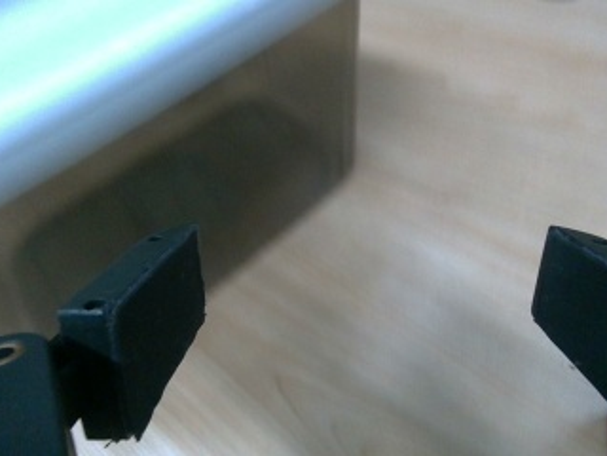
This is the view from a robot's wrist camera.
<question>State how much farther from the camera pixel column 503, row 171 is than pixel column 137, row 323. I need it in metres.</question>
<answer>0.159 m</answer>
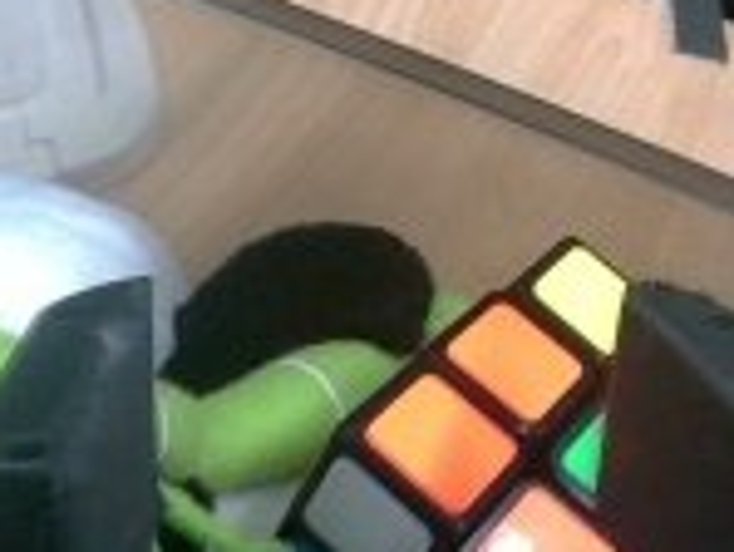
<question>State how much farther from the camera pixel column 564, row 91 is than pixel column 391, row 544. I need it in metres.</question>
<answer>0.290 m</answer>
